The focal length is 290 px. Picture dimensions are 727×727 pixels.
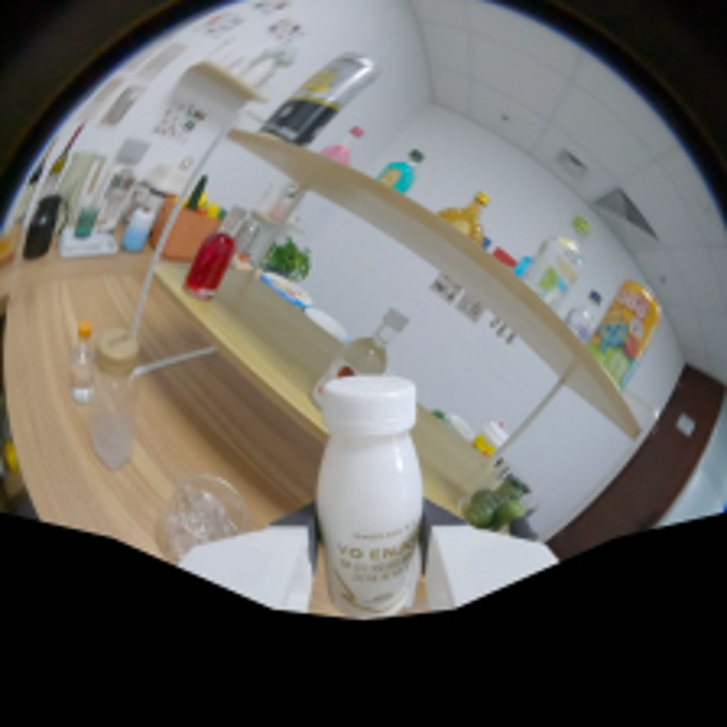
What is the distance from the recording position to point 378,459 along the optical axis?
8.9 centimetres

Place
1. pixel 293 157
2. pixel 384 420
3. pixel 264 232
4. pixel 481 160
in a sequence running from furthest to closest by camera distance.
pixel 481 160
pixel 264 232
pixel 293 157
pixel 384 420

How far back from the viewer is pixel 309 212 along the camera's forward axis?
169.4 cm

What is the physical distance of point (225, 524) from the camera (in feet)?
0.636

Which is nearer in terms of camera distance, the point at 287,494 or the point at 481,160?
the point at 287,494

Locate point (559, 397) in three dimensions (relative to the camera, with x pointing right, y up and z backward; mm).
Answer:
(1535, -252, -1824)

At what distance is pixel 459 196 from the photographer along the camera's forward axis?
5.620 feet

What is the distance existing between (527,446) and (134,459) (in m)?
2.419

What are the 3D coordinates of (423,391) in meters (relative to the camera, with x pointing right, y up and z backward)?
(0.447, -0.192, -2.084)

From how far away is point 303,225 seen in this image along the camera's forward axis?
68.96 inches

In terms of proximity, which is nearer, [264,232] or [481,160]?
[264,232]

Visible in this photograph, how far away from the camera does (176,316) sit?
46.0cm

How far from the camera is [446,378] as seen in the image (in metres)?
2.022

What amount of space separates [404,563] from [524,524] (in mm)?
145

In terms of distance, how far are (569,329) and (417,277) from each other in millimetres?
1886

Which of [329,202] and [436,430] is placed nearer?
[436,430]

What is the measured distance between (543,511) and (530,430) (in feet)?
3.189

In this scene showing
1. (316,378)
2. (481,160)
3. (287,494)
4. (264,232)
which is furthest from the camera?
(481,160)

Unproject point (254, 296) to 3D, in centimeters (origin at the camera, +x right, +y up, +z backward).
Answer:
(-14.3, 9.0, -34.7)

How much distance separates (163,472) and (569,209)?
2.587 meters

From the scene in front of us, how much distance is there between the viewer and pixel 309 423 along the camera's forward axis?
0.213 meters

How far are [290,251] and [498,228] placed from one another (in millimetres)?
1440

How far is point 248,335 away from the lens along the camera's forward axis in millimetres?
256
